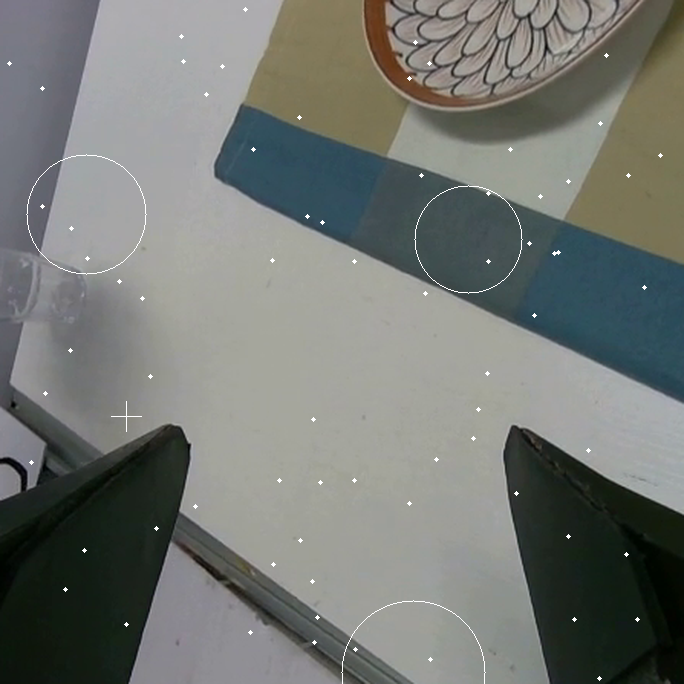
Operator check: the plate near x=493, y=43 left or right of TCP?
right
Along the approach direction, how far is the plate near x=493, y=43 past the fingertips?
295mm
